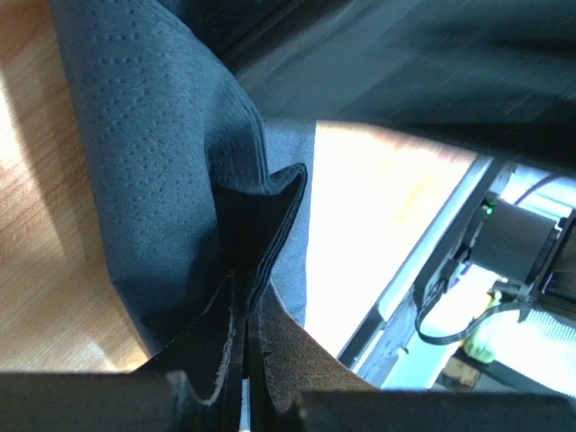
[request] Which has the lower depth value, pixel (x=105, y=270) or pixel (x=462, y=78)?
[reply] It's pixel (x=462, y=78).
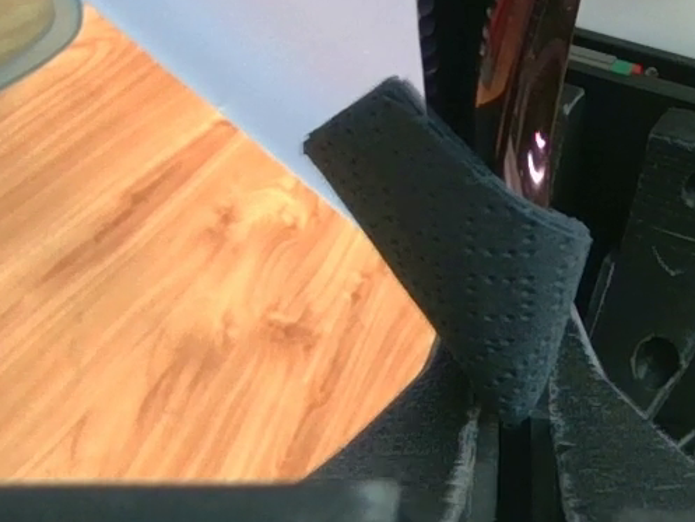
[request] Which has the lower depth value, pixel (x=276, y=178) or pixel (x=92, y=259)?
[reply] It's pixel (x=92, y=259).
